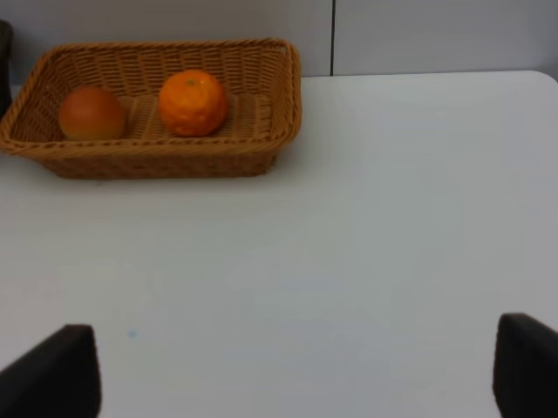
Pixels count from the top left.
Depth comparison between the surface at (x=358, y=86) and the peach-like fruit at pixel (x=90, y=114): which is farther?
The surface at (x=358, y=86).

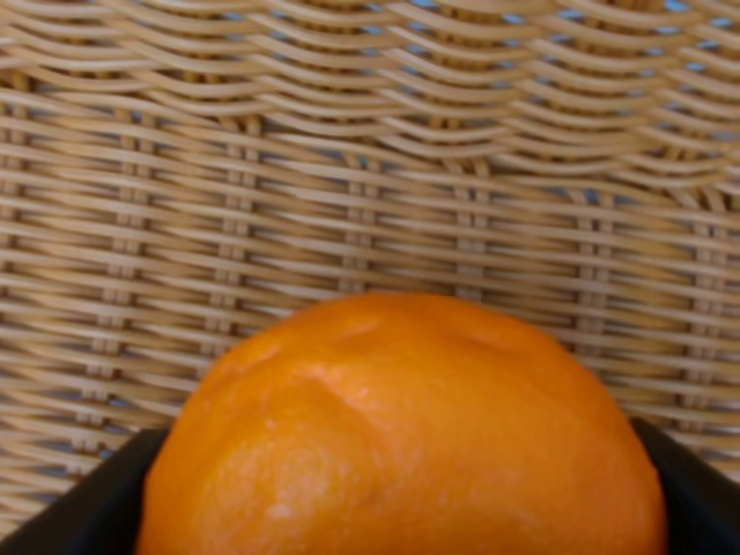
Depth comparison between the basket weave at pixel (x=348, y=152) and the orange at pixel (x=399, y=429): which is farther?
The basket weave.

